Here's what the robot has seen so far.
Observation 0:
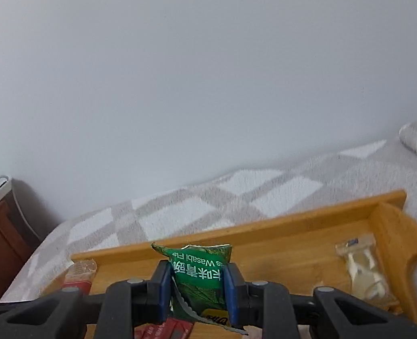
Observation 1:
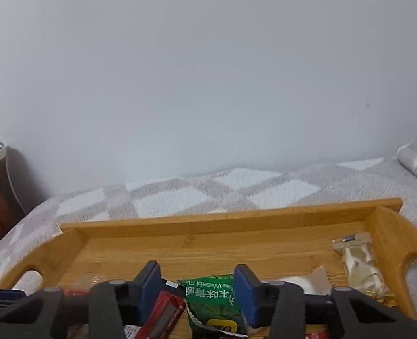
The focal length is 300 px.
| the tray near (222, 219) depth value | 28 cm |
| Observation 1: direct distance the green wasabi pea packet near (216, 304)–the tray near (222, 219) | 11 cm |
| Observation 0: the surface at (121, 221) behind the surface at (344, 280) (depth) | 25 cm |
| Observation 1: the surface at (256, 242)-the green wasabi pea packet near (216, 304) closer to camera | The green wasabi pea packet near (216, 304) |
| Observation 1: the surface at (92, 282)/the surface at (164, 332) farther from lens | The surface at (92, 282) |
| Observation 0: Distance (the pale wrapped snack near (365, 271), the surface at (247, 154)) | 32 cm |
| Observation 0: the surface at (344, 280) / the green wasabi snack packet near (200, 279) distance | 14 cm |
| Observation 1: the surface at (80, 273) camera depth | 27 cm |
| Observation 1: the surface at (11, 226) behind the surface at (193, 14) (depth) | 11 cm |
